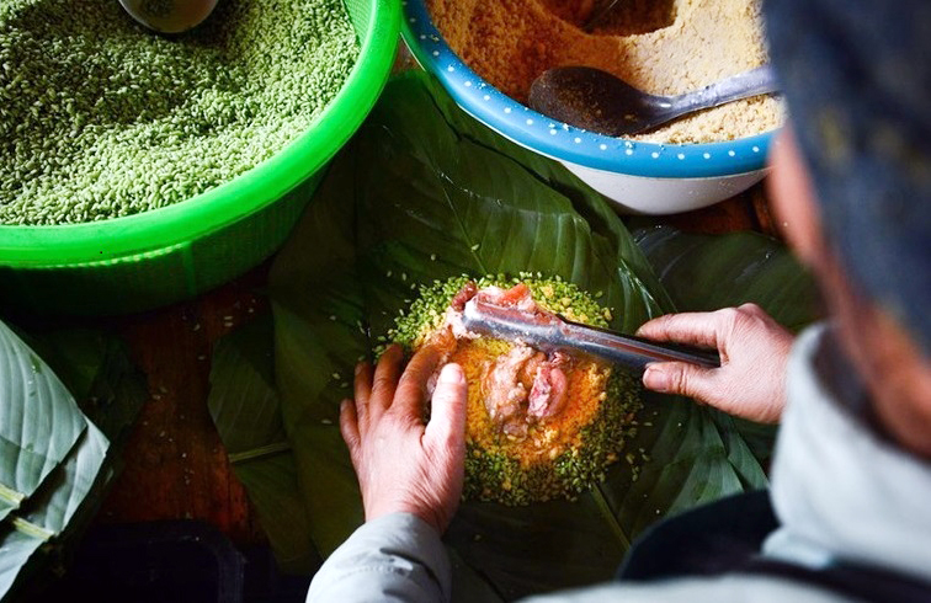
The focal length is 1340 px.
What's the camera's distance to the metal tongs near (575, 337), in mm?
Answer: 1183 mm
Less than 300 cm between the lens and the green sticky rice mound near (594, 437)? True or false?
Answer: true
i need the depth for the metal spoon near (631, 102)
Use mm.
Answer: 1321 mm
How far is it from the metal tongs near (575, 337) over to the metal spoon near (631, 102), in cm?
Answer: 27.5 cm
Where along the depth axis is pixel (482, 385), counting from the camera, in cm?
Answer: 120.2 cm
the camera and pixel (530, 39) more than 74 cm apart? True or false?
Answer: true
